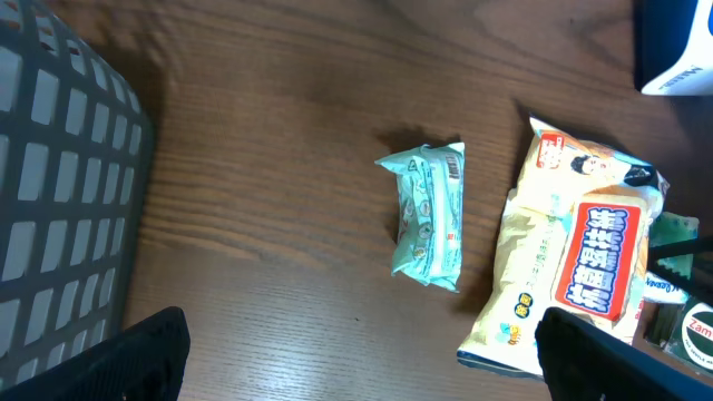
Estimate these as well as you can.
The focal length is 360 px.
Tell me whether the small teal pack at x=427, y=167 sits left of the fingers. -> No.
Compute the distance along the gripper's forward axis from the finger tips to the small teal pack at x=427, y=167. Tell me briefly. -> Roughly 19.3 cm ahead of the tips.
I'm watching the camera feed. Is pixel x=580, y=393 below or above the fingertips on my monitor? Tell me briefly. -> Pixel x=580, y=393 appears below the fingertips in the image.
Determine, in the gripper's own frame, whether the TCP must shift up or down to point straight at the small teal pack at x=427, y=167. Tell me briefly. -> Move the gripper down.
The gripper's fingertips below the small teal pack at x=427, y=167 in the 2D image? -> Yes.
